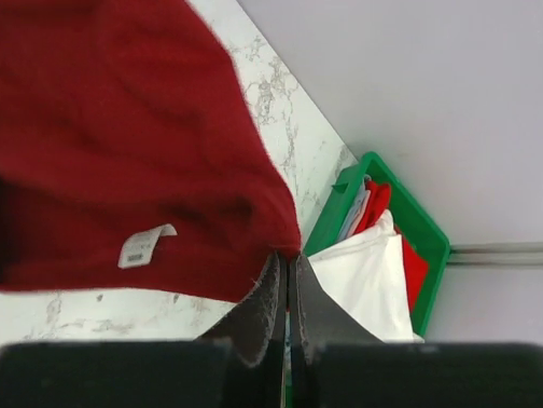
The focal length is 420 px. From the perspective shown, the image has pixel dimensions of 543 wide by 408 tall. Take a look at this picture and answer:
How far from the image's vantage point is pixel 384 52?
50.5 centimetres

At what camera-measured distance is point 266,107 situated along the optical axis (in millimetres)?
573

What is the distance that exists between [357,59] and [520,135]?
0.22 meters

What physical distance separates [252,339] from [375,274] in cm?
51.9

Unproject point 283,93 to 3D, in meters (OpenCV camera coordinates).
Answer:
(0.018, -0.156, 0.595)

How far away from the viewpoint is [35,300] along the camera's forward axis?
39.0cm

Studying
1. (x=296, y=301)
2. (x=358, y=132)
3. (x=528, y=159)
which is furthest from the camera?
(x=358, y=132)

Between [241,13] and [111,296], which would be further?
[241,13]

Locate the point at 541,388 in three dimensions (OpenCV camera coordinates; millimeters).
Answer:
(21, 14, 31)

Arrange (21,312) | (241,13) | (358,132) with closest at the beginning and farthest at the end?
(21,312) → (241,13) → (358,132)

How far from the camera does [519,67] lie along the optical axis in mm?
432

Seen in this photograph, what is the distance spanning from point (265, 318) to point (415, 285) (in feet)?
2.05

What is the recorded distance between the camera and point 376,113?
1.912 feet

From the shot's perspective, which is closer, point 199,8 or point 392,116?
point 199,8

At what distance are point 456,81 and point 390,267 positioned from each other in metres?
0.26

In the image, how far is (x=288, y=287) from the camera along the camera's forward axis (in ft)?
0.36

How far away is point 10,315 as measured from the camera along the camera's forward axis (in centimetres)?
37.8

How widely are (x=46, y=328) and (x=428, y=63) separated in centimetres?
48.8

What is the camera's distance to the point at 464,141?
0.54 m

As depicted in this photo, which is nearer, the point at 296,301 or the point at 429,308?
the point at 296,301

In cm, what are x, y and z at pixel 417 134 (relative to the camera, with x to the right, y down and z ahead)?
(20.1, -9.6, 57.0)

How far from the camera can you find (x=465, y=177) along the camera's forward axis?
1.907 feet

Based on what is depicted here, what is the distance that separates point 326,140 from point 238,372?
24.11 inches
